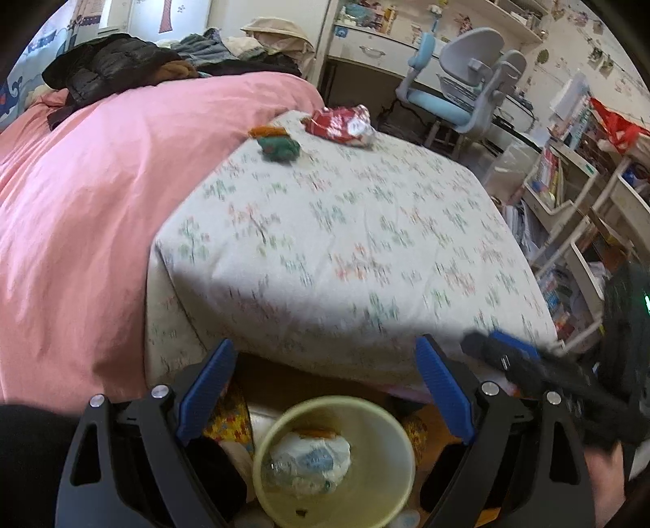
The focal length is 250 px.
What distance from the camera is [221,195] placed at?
0.248m

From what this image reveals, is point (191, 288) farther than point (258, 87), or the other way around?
point (258, 87)

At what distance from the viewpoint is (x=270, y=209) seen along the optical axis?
9.86 inches

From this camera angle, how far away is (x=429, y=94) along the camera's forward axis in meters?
0.758

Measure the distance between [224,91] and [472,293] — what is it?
568mm

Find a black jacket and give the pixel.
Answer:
(109, 64)

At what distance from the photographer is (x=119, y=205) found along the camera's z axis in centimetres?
17.8

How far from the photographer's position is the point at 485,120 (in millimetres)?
667

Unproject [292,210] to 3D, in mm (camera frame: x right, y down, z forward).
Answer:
(-35, -66, 258)

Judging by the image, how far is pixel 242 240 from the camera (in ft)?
0.686

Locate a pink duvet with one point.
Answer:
(81, 203)

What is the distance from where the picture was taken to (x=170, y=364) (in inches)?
8.73

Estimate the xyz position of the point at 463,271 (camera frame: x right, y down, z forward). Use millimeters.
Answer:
(161, -2, 260)

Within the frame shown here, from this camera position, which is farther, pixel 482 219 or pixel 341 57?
pixel 341 57

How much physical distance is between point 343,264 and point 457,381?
0.158 meters

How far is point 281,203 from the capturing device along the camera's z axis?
26.1cm

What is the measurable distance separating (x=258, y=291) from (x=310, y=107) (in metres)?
0.680

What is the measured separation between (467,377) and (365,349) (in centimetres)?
15.5

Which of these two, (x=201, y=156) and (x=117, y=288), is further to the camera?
(x=201, y=156)
